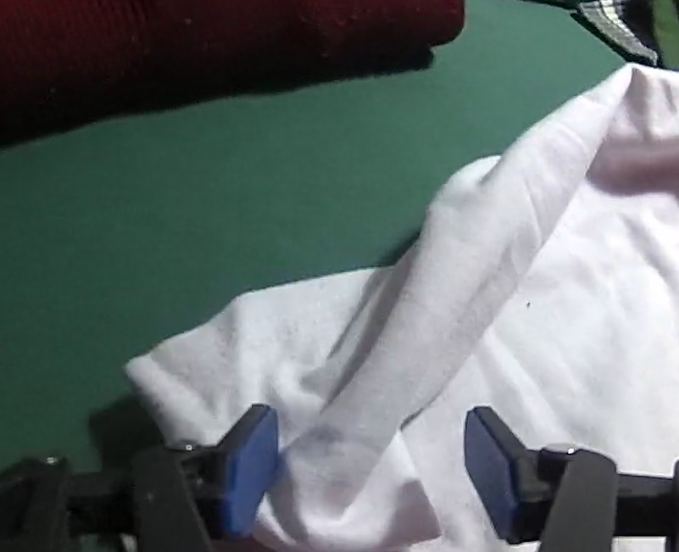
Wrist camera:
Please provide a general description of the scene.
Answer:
A two-fingered gripper is positioned at the bottom of the view, above a crumpled white cloth lying on a green surface. Another piece of fabric lies at the upper left, and part of a patterned item is visible at the upper right.
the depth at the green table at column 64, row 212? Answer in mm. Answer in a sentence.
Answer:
It's about 241mm away.
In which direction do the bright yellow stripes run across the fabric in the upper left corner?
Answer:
The fabric in the upper left corner has no bright yellow stripes; it is dark red.
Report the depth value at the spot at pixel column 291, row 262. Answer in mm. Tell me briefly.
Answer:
Somewhere near 237mm.
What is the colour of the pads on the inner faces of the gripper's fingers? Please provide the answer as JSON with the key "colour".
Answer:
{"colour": "blue"}
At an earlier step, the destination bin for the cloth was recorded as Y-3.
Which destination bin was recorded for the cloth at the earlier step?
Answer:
The destination bin recorded for the cloth was Y-3.
